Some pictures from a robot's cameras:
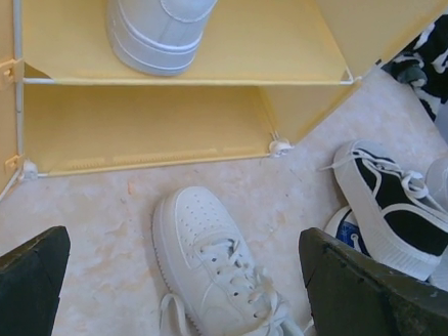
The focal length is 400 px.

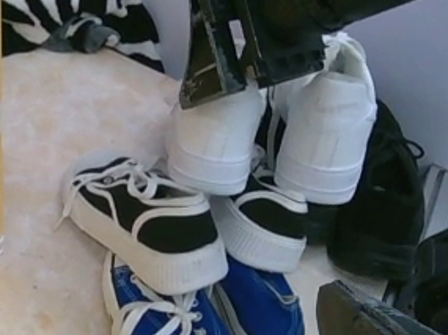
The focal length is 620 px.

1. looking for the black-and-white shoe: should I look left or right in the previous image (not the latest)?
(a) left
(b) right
(b) right
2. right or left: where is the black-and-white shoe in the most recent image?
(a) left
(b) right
(a) left
